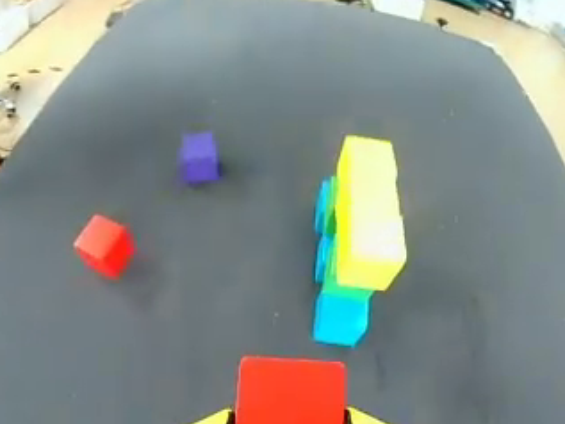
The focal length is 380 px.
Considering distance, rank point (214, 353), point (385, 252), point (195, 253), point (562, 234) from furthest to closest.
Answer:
1. point (562, 234)
2. point (195, 253)
3. point (214, 353)
4. point (385, 252)

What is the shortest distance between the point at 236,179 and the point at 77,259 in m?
0.150

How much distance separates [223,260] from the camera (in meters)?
0.277

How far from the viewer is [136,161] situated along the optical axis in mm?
333

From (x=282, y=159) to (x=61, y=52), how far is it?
2411 mm

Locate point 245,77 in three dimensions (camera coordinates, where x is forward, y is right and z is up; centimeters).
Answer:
(42.8, -4.5, 16.1)

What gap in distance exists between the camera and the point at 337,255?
208mm

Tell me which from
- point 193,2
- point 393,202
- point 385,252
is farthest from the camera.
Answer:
point 193,2

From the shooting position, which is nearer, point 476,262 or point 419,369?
point 419,369

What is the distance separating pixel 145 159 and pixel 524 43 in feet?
12.791

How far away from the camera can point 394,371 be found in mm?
234

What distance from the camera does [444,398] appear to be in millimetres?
223

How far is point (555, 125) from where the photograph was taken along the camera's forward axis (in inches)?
77.16

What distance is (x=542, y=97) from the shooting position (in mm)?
2181

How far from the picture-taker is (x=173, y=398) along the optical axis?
21.2 centimetres

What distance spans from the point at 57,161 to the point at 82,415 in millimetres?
248

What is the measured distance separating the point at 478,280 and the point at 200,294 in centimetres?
22.7

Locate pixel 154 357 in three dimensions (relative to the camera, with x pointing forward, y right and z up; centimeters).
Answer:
(22.7, -8.7, -9.4)

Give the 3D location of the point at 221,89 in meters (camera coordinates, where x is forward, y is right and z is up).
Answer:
(0.409, -0.068, 0.140)

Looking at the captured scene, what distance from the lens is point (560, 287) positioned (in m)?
0.290

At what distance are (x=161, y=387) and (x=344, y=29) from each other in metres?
0.549

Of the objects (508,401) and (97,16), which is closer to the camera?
(508,401)
